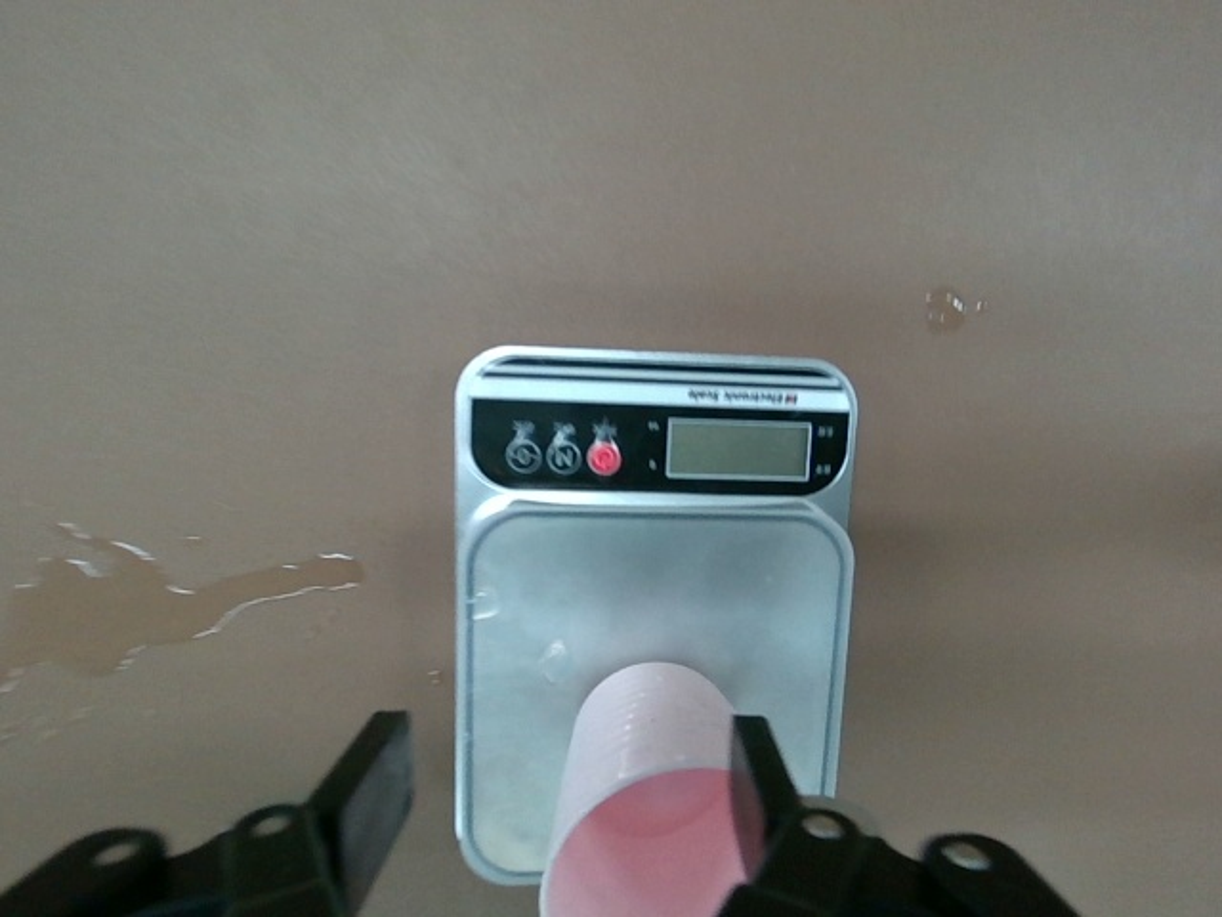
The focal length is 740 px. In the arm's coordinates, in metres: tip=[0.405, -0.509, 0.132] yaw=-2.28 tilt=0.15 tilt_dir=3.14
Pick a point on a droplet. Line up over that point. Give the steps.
Droplet: at (558, 660)
Going straight down, the gripper lands at: (560, 584)
Offset right in the image ≈ -0.001 m
Offset up in the image ≈ -0.028 m
Image right, in the arm's axes = (cos(yaw), sin(yaw)) = (cos(-2.28), sin(-2.28)) = (-0.651, -0.759)
Image up, in the arm's axes = (-sin(yaw), cos(yaw)) = (0.759, -0.651)
Move = offset right × image right + offset up × image up = -0.001 × (-0.651, -0.759) + (-0.028) × (0.759, -0.651) = (-0.021, 0.019) m
Target = tip + move = (0.405, -0.509) + (-0.021, 0.019) = (0.384, -0.490) m
Distance to move = √((-0.021)² + 0.019²) = 0.028 m
Lined up before moving (within 0.02 m)? 0.028 ≥ 0.02, so no
